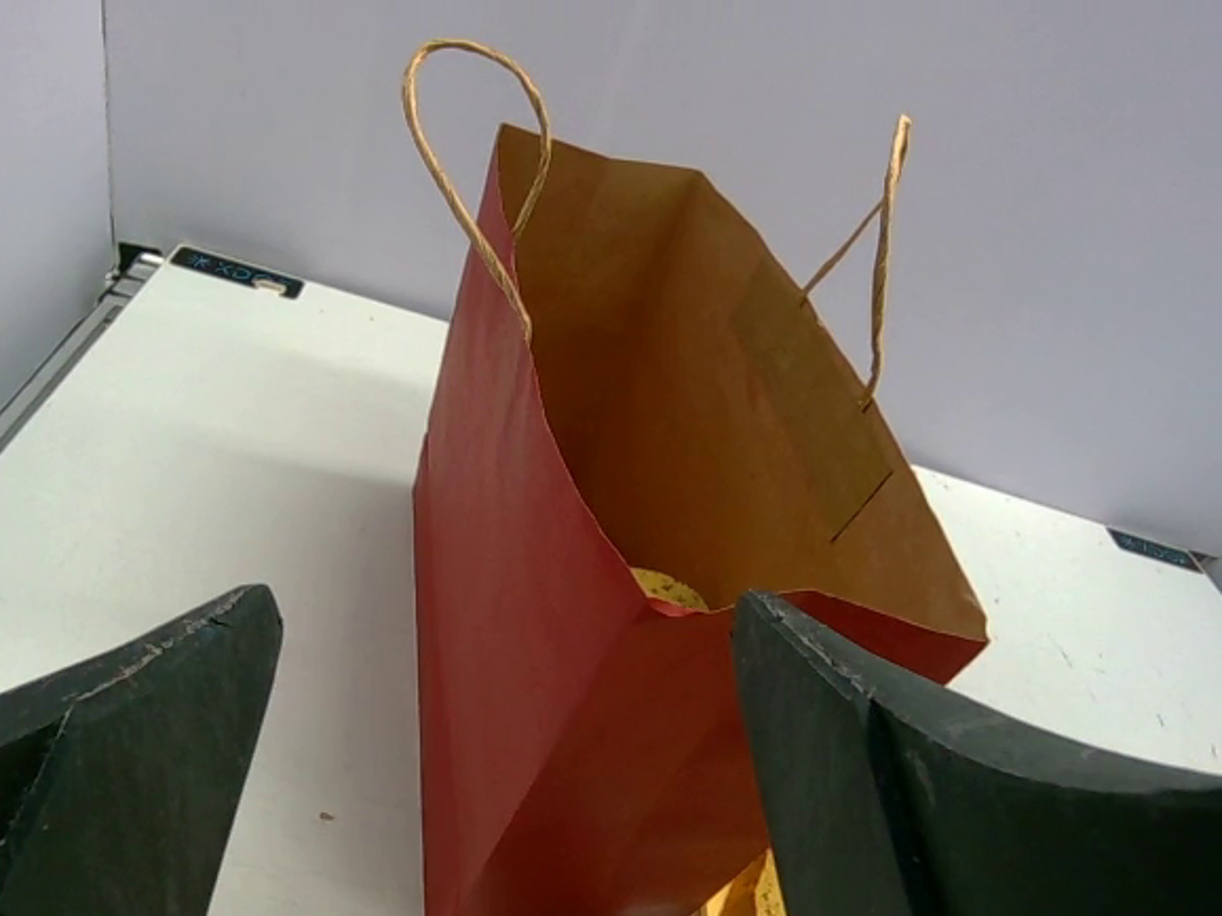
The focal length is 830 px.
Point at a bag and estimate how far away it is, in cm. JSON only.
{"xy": [592, 720], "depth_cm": 24.8}
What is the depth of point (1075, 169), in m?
0.640
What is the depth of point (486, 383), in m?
0.339
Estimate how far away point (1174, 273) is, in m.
0.693
